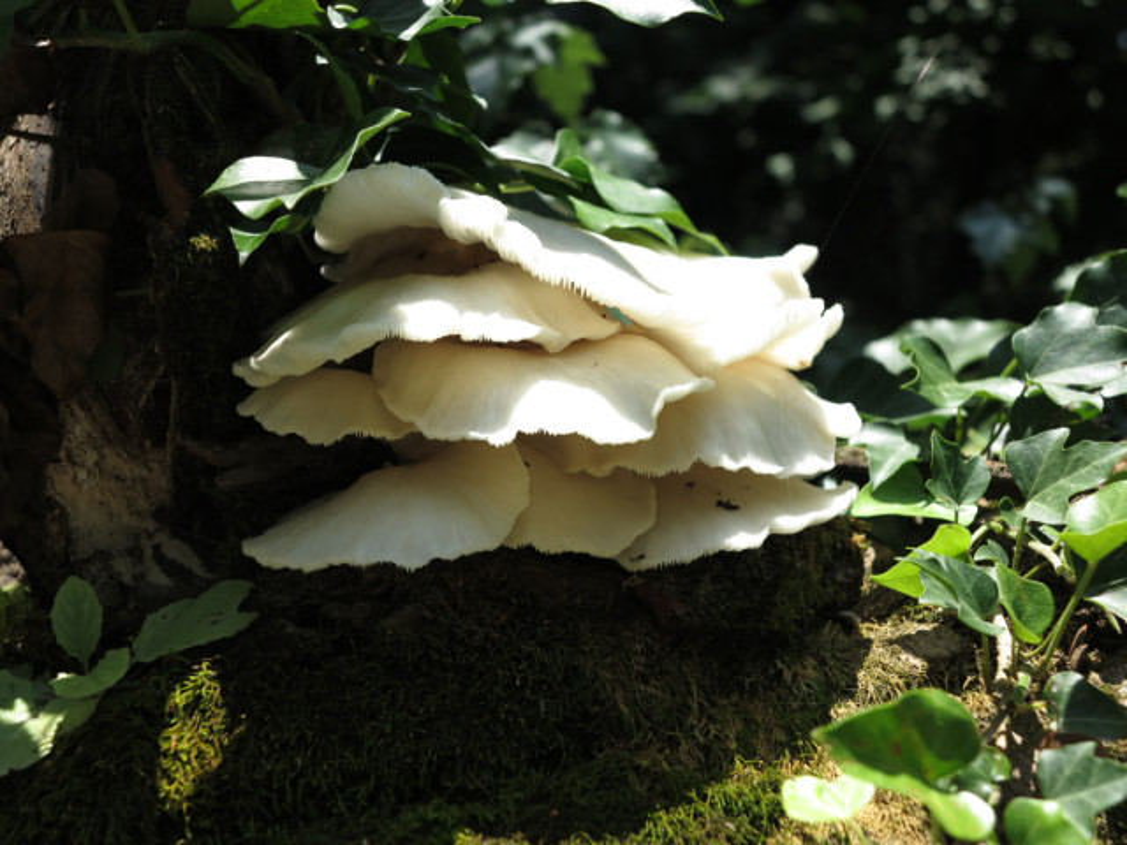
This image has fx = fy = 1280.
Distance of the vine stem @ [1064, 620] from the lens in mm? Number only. 354
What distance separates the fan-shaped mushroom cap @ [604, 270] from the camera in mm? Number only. 367
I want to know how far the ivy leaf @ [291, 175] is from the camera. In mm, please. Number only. 367
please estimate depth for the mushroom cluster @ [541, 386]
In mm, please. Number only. 357
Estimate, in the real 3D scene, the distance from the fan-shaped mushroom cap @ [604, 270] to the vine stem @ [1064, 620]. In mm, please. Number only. 161
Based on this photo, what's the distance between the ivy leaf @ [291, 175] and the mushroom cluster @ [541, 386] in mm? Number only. 94
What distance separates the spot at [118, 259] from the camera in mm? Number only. 403
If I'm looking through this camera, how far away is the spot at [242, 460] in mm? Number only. 408
